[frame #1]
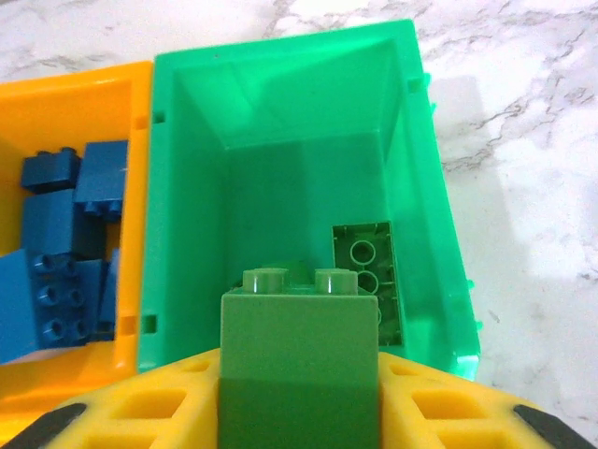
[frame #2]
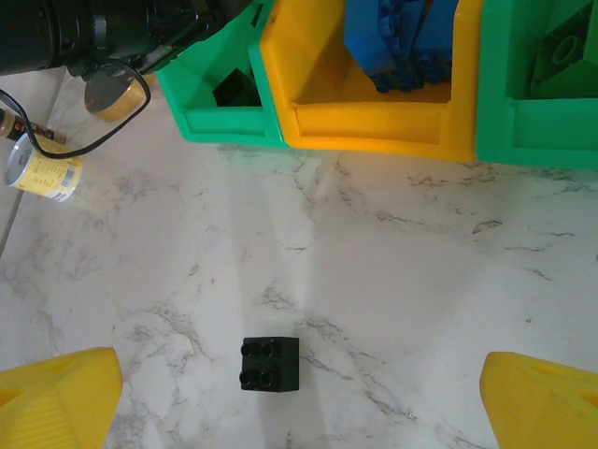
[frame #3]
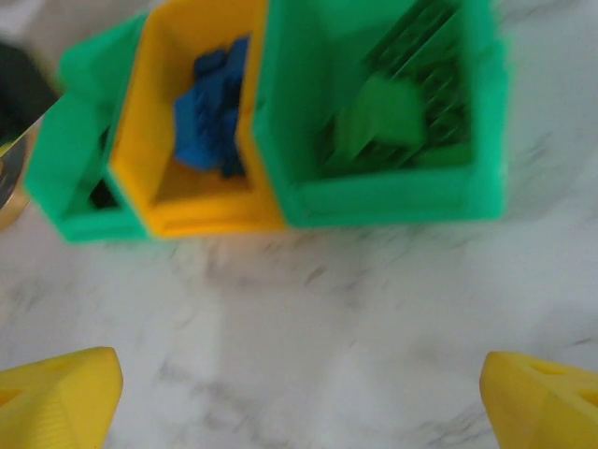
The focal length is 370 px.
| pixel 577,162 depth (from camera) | 194mm |
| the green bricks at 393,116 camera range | 201mm |
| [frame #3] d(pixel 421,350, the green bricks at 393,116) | 130mm |
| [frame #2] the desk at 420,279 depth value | 204mm |
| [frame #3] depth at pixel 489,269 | 199mm |
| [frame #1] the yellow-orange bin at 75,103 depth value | 187mm |
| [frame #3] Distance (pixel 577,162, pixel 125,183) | 280mm |
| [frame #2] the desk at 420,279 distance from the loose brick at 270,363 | 101mm |
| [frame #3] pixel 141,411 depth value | 286mm |
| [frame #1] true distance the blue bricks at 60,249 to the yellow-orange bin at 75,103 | 79mm |
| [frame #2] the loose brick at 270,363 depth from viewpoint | 219mm |
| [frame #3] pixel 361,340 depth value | 221mm |
